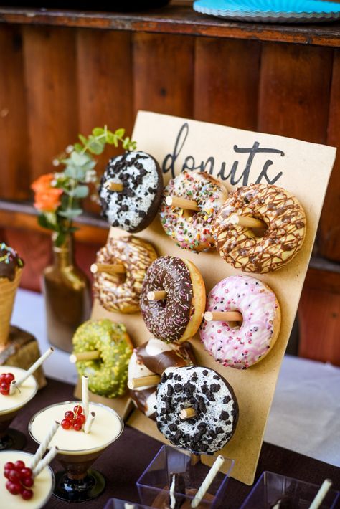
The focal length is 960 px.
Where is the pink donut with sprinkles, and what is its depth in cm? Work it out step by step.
Position in the image: (251, 327)
Endpoints: (232, 367), (250, 276)
Apparent span = √((250 − 232)² + (367 − 276)²) = 93 px
Physical span ≈ 8.6 cm
Distance from the camera = focal length × physical span ÷ apparent span = 960 × 8.6 ÷ 93 = 88.8 cm
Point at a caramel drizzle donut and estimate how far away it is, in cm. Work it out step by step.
Position in the image: (274, 235)
Endpoints: (221, 256), (298, 202)
Apparent span = √((298 − 221)² + (256 − 202)²) = 94 px
Physical span ≈ 8.6 cm
Distance from the camera = focal length × physical span ÷ apparent span = 960 × 8.6 ÷ 94 = 87.8 cm
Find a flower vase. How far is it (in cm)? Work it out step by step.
Position in the image: (65, 295)
Endpoints: (65, 350), (67, 235)
Apparent span = √((67 − 65)² + (350 − 235)²) = 115 px
Physical span ≈ 13.6 cm
Distance from the camera = focal length × physical span ÷ apparent span = 960 × 13.6 ÷ 115 = 113.5 cm
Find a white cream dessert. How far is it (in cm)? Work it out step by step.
Position in the image: (77, 438)
Endpoints: (29, 428), (122, 430)
Apparent span = √((122 − 29)² + (430 − 428)²) = 93 px
Physical span ≈ 8.4 cm
Distance from the camera = focal length × physical span ÷ apparent span = 960 × 8.4 ÷ 93 = 86.7 cm
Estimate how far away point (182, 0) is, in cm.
115.8
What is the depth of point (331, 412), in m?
1.040
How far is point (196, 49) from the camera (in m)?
1.094
